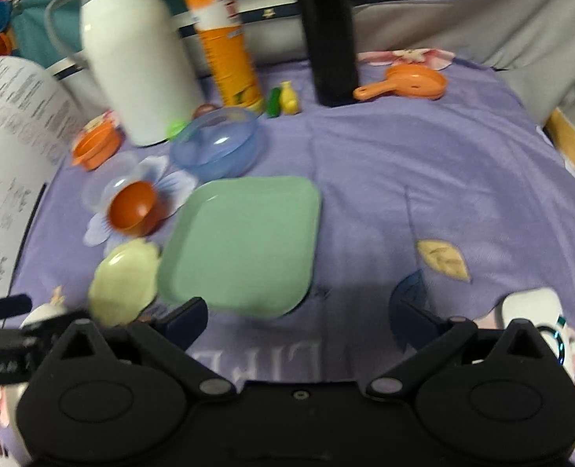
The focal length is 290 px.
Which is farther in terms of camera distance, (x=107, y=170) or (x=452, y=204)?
(x=107, y=170)

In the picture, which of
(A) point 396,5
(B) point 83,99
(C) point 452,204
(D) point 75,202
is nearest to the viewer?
(C) point 452,204

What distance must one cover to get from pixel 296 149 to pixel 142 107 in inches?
9.31

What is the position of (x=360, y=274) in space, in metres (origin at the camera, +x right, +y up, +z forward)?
(0.056, -0.032, 0.218)

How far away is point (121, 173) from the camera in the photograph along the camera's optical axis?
37.4 centimetres

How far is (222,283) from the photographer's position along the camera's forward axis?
24.0cm

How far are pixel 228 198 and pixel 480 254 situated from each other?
0.244m

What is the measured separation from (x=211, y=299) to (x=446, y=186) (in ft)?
0.780

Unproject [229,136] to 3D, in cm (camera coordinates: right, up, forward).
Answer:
(-7.6, 12.5, 35.9)

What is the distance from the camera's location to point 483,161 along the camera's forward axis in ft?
0.830

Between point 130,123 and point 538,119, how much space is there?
2.267ft

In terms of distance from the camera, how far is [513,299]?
0.159m

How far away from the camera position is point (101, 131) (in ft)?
1.438

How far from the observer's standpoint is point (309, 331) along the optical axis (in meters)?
0.201

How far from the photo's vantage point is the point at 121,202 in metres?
0.290

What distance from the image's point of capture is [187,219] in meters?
0.285

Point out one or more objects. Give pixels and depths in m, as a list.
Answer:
- green square plate (241, 241): 0.260 m

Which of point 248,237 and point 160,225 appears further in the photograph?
point 160,225
